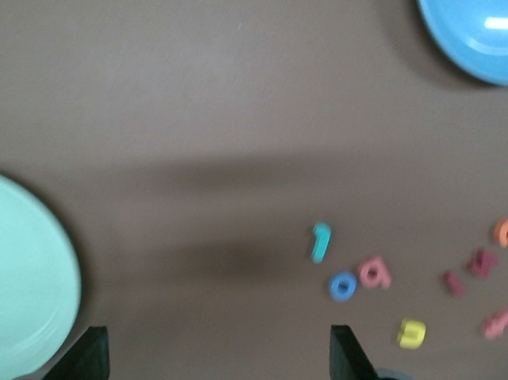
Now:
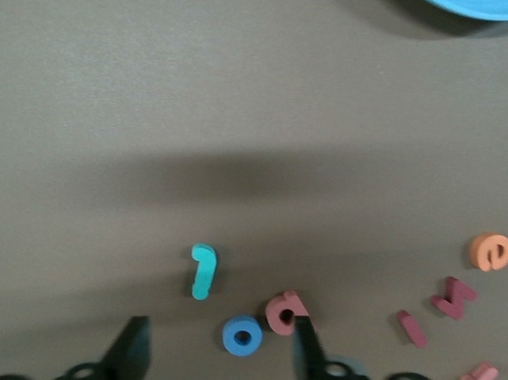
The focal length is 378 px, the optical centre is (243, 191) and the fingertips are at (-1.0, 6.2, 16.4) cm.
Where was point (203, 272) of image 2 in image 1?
[321, 243]
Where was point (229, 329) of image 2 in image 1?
[334, 282]
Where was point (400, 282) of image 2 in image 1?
[447, 251]
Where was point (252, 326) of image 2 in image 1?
[349, 280]
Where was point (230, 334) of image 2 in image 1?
[335, 286]
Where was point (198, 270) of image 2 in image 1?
[317, 241]
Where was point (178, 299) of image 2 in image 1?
[301, 261]
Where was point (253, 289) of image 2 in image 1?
[351, 253]
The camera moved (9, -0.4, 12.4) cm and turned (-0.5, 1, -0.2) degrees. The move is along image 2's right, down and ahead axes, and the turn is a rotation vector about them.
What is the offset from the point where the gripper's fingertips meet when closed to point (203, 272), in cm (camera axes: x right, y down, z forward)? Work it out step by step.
Match in image 1: (321, 243)
Lens distortion: small
Without the rotation = (321, 243) rotated by (0.5, -1, 0.2) degrees = (314, 240)
Parallax in x = 314 − 203 = 111 px
Pixels from centre = 314 − 243 = 71 px
Depth = (focal length × move right − pixels from centre × move ahead) / parallax = (378 × 9 − 71 × 12.4) / 111 = (3402 − 880.4) / 111 = 2521.6 / 111 = 22.7 cm
Right of the camera = (x − centre x) × depth / focal length = (203 − 243) × 22.7 / 378 = -2.4 cm
Down from the camera = (y − centre y) × depth / focal length = (272 − 191) × 22.7 / 378 = 4.9 cm
From the fingertips = (right, down, depth) − fingertips = (-2.4, 4.9, 22.7) − (-1.0, 6.2, 16.4) = (-1.4, -1.3, 6.3) cm
Is that point where the fingertips would close? no
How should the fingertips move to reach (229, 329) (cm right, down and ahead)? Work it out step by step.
Match in image 1: (334, 282)
Lens distortion: small
Without the rotation = (334, 282) rotated by (0.5, -1, 0.2) degrees = (327, 278)
Parallax in x = 327 − 229 = 98 px
Pixels from centre = 327 − 243 = 84 px
Depth = (focal length × move right − pixels from centre × move ahead) / parallax = (378 × 9 − 84 × 12.4) / 98 = (3402 − 1041.6) / 98 = 2360.4 / 98 = 24.1 cm
Right of the camera = (x − centre x) × depth / focal length = (229 − 243) × 24.1 / 378 = -0.9 cm
Down from the camera = (y − centre y) × depth / focal length = (329 − 191) × 24.1 / 378 = 8.8 cm
From the fingertips = (right, down, depth) − fingertips = (-0.9, 8.8, 24.1) − (-1.0, 6.2, 16.4) = (0.1, 2.6, 7.7) cm
Is that point where the fingertips would close? no
